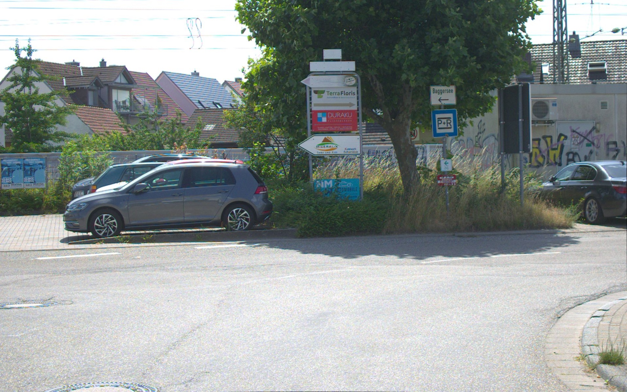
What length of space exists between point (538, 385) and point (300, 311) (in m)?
4.38

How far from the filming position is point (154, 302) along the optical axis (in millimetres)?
13161

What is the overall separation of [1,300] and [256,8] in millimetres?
13759

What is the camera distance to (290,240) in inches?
868

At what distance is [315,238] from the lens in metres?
22.4

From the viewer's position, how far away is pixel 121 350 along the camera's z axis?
9482mm

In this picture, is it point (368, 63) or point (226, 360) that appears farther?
point (368, 63)

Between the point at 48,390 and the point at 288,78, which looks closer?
the point at 48,390

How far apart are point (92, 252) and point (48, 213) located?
11.3 metres

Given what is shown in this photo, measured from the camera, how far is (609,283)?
14897 millimetres

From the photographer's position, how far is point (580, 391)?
25.7ft

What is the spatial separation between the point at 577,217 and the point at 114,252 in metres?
10.0

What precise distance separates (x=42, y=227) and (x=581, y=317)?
17.4 metres

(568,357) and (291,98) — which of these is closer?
(568,357)

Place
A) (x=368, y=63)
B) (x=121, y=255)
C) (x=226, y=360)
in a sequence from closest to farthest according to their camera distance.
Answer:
1. (x=226, y=360)
2. (x=121, y=255)
3. (x=368, y=63)

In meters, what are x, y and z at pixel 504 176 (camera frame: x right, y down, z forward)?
(5.03, -0.39, 29.17)

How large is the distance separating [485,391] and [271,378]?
1.59m

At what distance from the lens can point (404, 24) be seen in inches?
1067

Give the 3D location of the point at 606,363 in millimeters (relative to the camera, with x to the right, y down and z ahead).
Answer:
(2237, 1288, 8471)

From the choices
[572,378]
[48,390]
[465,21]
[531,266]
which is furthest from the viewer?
[465,21]

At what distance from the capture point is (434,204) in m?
23.6

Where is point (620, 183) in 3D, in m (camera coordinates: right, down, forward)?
(6.86, -0.18, 24.80)

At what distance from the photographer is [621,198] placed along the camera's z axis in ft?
80.5
